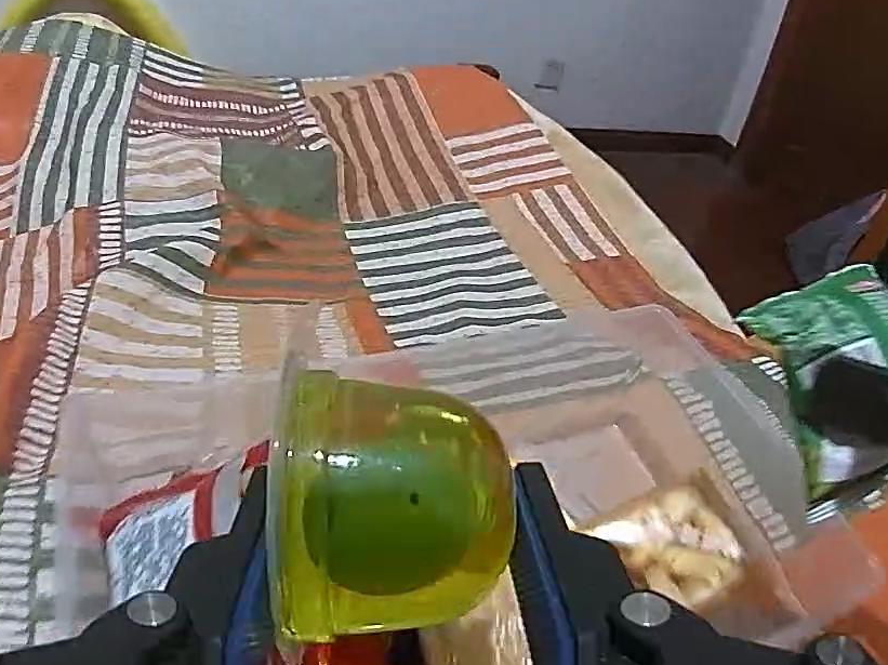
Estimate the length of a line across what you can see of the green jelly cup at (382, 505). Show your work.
Actual size ≈ 3.9 cm
Edge pixels: (272, 510), (514, 501)
Size in the image = sqrt((514 - 272)^2 + (510 - 501)^2) = 242 px
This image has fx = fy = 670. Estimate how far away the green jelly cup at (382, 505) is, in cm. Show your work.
Distance = focal length * actual size / size in the image = 670 * 3.9 / 242 = 10.8 cm
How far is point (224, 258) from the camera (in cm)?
46.2
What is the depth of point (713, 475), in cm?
29.2
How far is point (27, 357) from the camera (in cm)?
31.5
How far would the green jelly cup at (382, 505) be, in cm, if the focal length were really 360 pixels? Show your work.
Distance = focal length * actual size / size in the image = 360 * 3.9 / 242 = 5.8 cm
